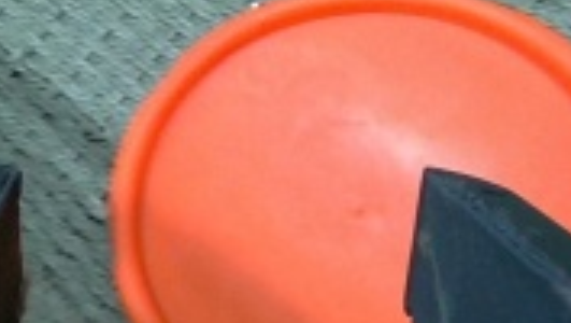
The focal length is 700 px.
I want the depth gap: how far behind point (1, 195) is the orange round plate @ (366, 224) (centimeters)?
12.1 cm

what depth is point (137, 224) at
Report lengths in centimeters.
21.4 cm

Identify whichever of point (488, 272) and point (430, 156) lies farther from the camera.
point (430, 156)

